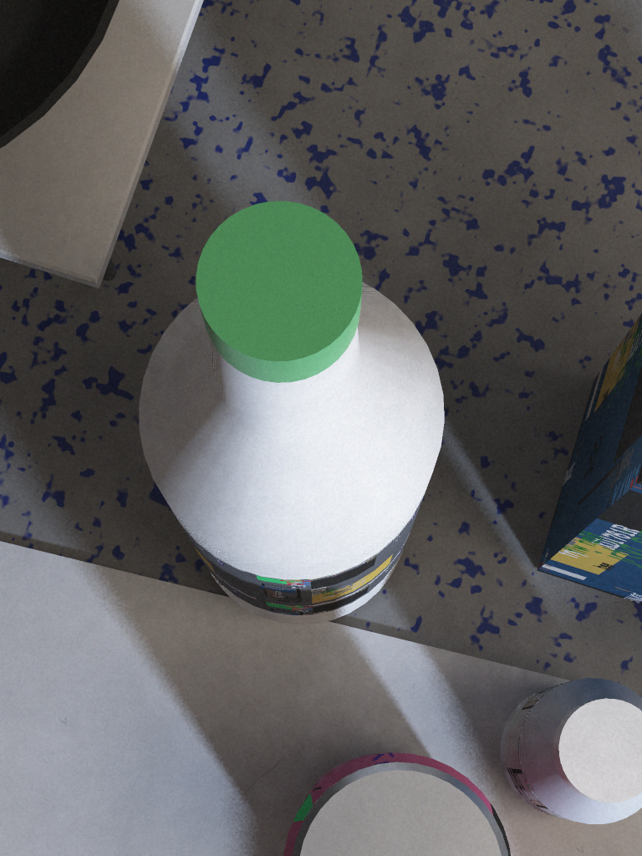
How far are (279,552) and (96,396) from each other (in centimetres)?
22.2

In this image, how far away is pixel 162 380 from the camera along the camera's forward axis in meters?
0.39

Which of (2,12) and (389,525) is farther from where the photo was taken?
(2,12)

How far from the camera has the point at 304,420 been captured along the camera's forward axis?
0.34m

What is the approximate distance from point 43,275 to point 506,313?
173mm

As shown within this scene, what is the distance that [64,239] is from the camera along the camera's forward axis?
0.51 metres

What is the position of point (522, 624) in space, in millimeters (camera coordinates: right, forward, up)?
(72, 586, -70)

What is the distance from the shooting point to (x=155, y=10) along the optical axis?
529 mm

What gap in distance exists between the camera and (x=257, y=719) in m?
0.58

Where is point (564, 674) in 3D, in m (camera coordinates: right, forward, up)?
(0.086, 0.582, -0.087)

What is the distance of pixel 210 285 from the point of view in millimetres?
295

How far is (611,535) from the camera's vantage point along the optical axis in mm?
478

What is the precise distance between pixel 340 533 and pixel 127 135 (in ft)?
0.61

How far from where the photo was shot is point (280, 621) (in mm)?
579

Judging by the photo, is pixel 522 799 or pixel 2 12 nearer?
pixel 2 12

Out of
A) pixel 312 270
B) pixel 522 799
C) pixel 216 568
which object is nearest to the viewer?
pixel 312 270

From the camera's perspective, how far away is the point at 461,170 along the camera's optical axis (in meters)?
0.62

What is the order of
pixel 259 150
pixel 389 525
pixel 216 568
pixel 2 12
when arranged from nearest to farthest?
pixel 389 525 → pixel 216 568 → pixel 2 12 → pixel 259 150

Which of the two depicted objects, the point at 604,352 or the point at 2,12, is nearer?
the point at 2,12

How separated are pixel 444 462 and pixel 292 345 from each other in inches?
12.18

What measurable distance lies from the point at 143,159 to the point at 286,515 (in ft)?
0.60

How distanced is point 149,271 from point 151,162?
0.140 ft

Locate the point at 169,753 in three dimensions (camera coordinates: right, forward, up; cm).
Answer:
(-5.3, 57.5, -11.4)
